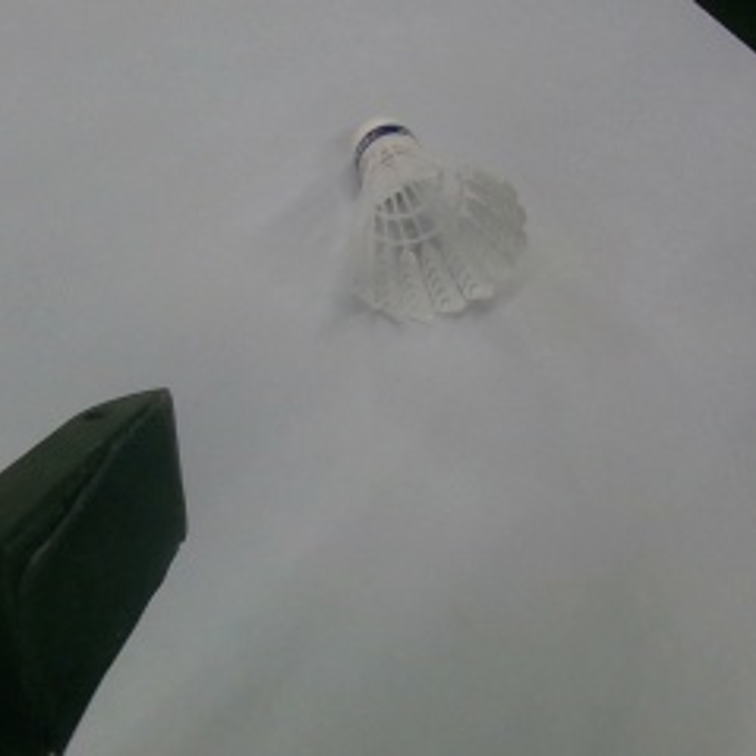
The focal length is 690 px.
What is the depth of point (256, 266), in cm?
24.1
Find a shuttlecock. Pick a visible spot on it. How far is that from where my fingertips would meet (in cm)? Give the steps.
Where the fingertips would meet: pixel (471, 423), depth ≈ 11.4 cm
Shuttlecock: pixel (429, 237), depth ≈ 26.7 cm
Ahead = object depth - fingertip depth = 26.7 - 11.4 = 15.3 cm
Right of the fingertips ≈ -0.3 cm
Down from the fingertips ≈ -6.2 cm
Total distance = sqrt(ahead^2 + right^2 + down^2) = sqrt(15.3^2 + (-0.3)^2 + (-6.2)^2) = 16.5 cm
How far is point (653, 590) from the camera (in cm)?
23.0
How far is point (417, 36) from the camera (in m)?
0.33
